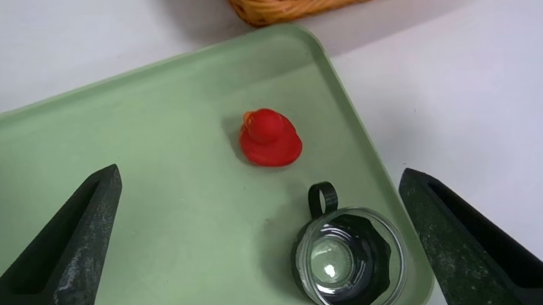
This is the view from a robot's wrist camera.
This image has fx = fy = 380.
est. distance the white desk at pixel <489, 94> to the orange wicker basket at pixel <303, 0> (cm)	23.7
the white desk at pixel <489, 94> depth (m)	0.367
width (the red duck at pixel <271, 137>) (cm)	4.8
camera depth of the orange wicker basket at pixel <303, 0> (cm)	25.5
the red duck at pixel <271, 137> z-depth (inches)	11.0
